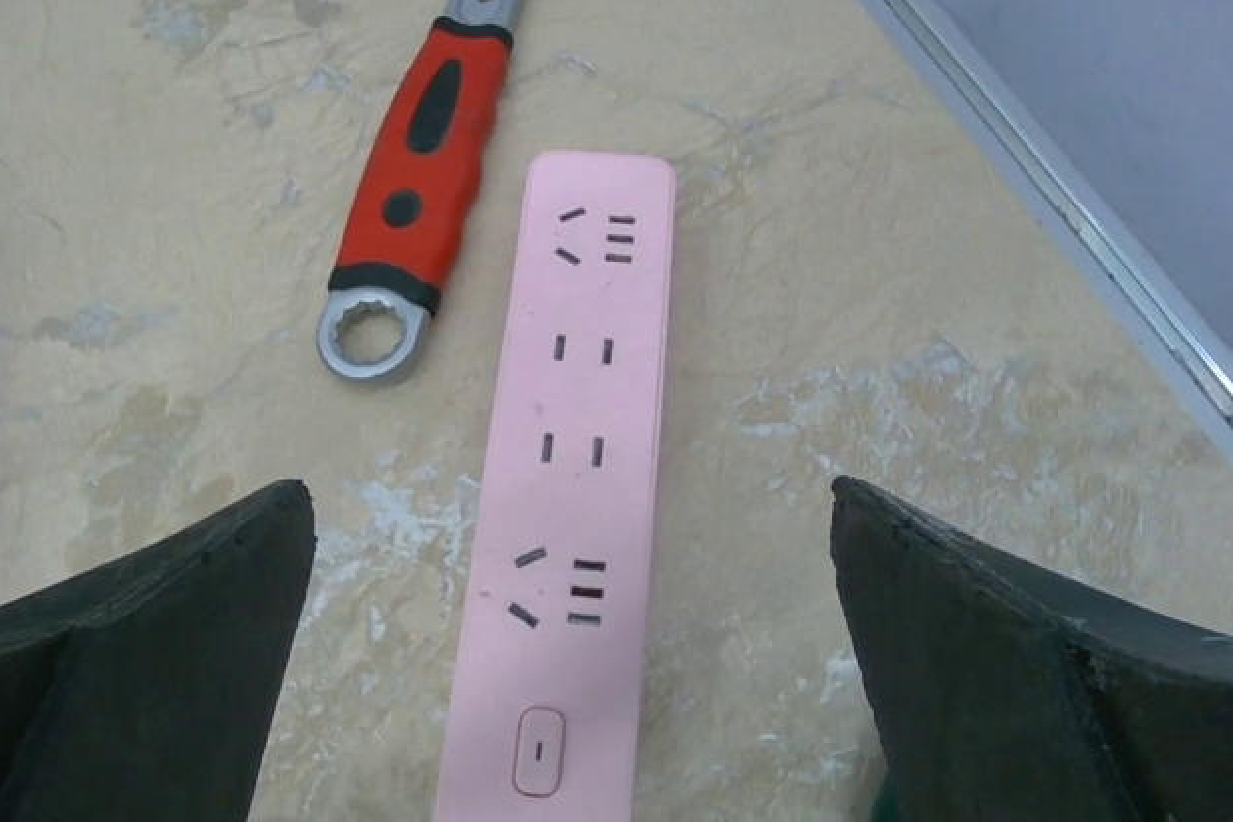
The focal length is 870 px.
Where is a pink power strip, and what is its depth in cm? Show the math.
Pixel: (566, 467)
Edge pixels: (483, 483), (655, 498)
Span in pixels = sqrt((655 - 483)**2 + (498 - 483)**2) = 173 px
Physical span ~ 4.3 cm
Distance = focal length * physical span / span in pixels = 870 * 4.3 / 173 = 21.6 cm
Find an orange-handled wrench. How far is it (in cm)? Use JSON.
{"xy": [441, 130], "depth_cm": 27.6}
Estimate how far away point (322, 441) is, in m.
0.251
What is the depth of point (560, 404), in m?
0.226
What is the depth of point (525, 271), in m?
0.242
